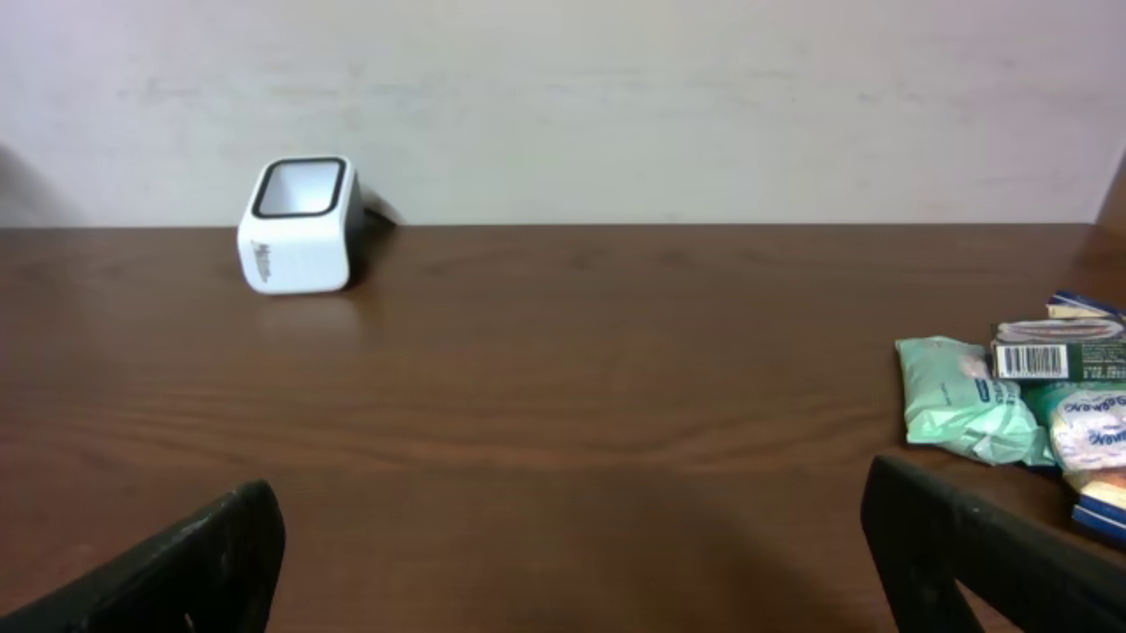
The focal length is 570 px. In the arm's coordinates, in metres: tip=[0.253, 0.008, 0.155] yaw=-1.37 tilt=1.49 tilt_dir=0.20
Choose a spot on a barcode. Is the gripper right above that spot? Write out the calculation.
Barcode: at (1037, 359)
Going straight down, the gripper lands: below the image
Offset right in the image ≈ 0.273 m
Offset up in the image ≈ 0.205 m
Image right, in the arm's axes = (cos(yaw), sin(yaw)) = (cos(-1.37), sin(-1.37)) = (0.199, -0.980)
Image up, in the arm's axes = (-sin(yaw), cos(yaw)) = (0.980, 0.199)
Move = offset right * image right + offset up * image up = 0.273 * (0.199, -0.980) + 0.205 * (0.980, 0.199) = (0.255, -0.227) m
New position = tip + move = (0.253, 0.008) + (0.255, -0.227) = (0.508, -0.219) m
Length of the move = sqrt(0.255^2 + (-0.227)^2) = 0.341 m
Lined up (within 0.02 m)? 0.341 >= 0.02, so no
